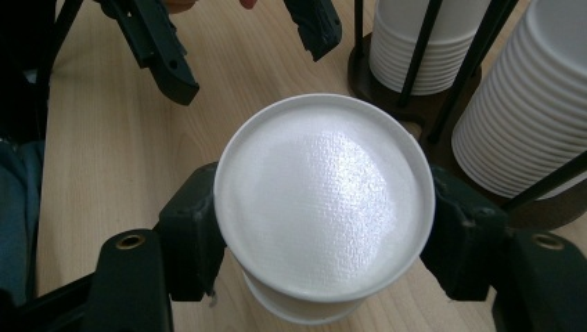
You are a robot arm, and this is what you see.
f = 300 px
Does the camera see the spot at <457, 235> from a shorter distance than the spot at <234, 273>?
=> Yes
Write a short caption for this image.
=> Gripper holding an upside-down white cup
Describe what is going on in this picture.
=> A black gripper, seen from its own camera, is holding a white item that looks like an upside-down paper cup. Behind it, stacks of white cups sit in a dark rack at the upper right, and parts of another black gripper-like device show at the top. Everything is over a light wood-grain surface.
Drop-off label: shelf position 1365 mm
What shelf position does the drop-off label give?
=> The label gives a shelf position of 1365 mm.
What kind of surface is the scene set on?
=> A light wood-grain tabletop.
Of the spot at <107, 26> and the paper cup at <323, 201>, which is a longer way from the camera? Answer in a sentence.
=> The spot at <107, 26> is deeper.
